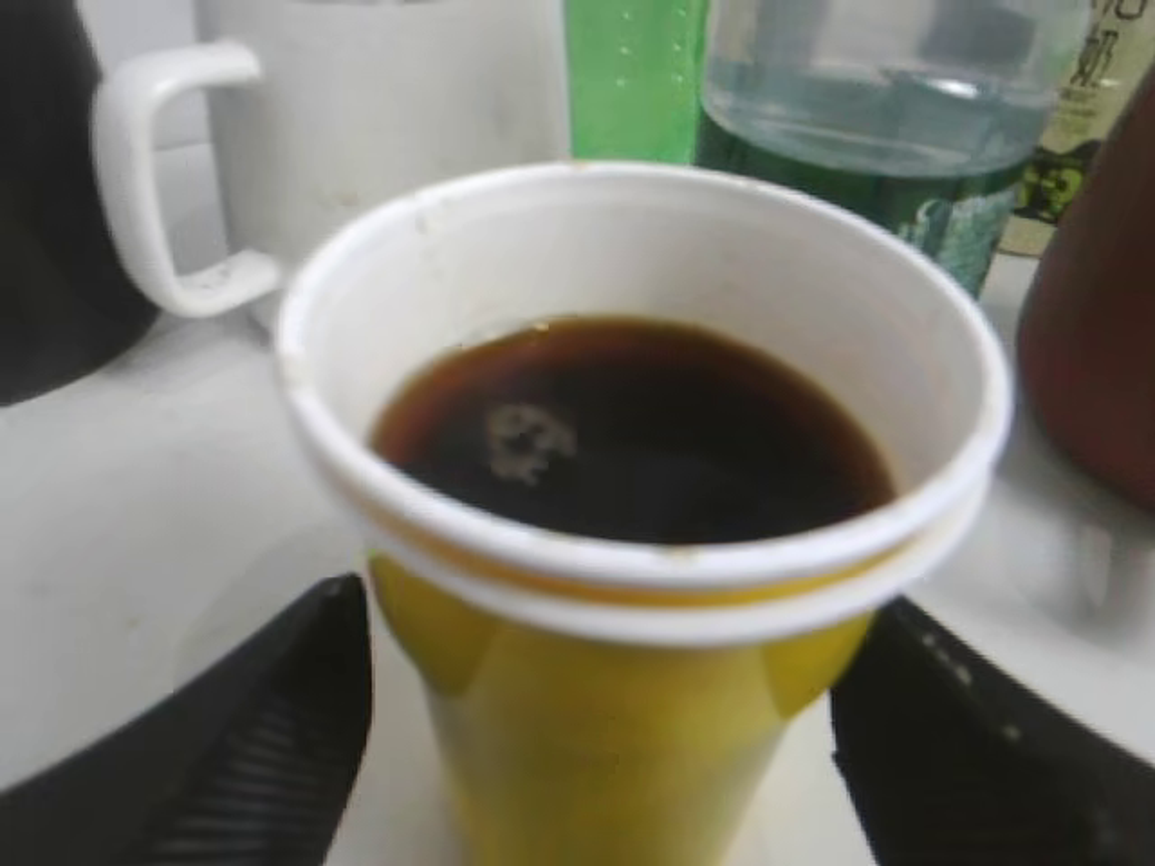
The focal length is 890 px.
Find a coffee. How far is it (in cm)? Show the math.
Pixel: (639, 432)
Endpoints: (388, 406), (880, 455)
Size in the image = √((880 − 388)² + (455 − 406)²) = 494 px
Physical size ≈ 5.8 cm
Depth = focal length × physical size ÷ size in the image = 890 × 5.8 ÷ 494 = 10.4 cm
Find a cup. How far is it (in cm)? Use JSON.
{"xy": [616, 686], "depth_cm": 7.6}
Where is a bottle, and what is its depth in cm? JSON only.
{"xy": [896, 109], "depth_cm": 13.6}
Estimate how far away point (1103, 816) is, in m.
0.068
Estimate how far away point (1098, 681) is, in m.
0.157
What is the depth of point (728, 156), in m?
0.153
